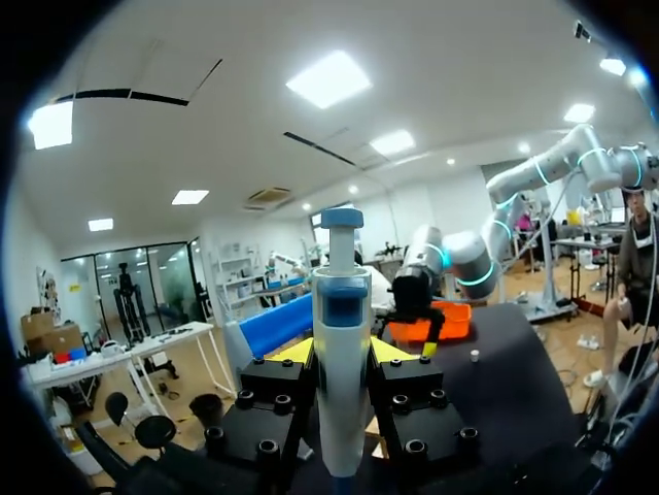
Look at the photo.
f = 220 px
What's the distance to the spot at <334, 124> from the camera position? Approx. 2309 millimetres.
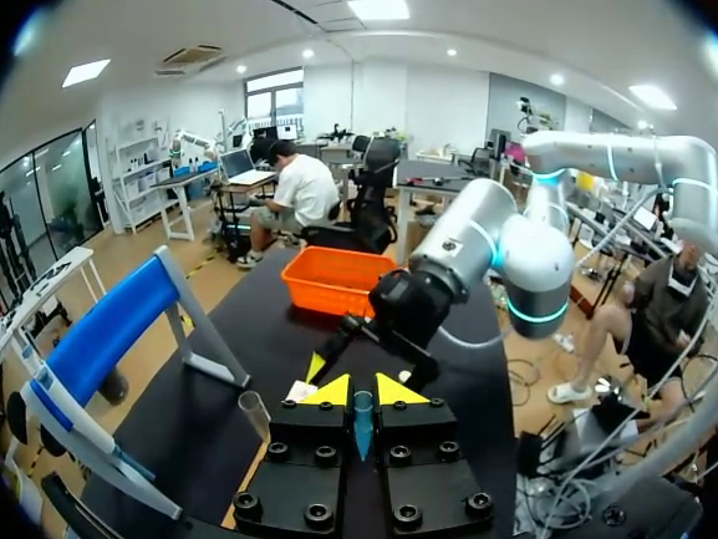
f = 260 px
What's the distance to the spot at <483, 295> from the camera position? Approx. 667 millimetres.
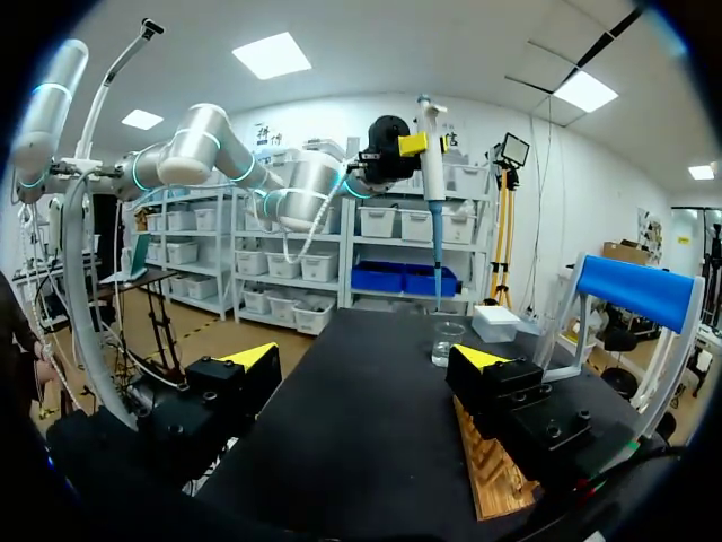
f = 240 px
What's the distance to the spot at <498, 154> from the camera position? Approx. 1461 millimetres.
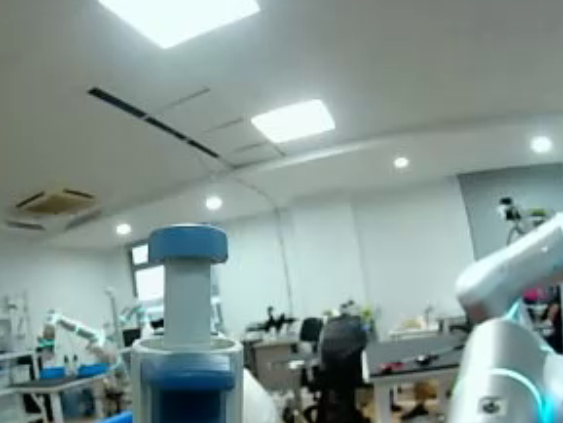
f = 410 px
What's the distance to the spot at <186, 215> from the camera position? Approx. 5430 millimetres.
